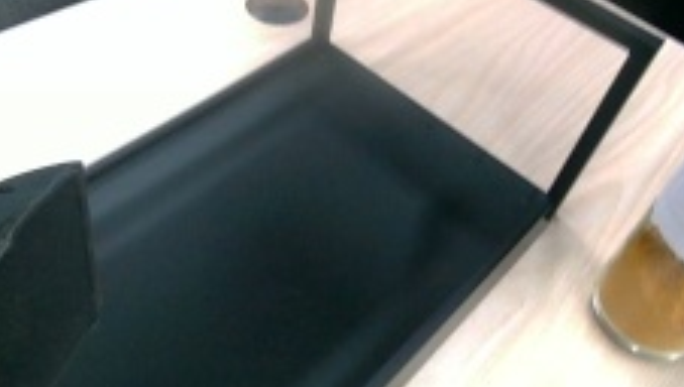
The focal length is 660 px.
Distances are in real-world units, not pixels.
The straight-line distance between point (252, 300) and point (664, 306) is 0.181 m.
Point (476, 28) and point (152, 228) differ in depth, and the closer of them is point (152, 228).
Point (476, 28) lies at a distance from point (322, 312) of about 0.264 m.
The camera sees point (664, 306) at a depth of 0.288 m.
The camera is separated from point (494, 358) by 0.307 m.
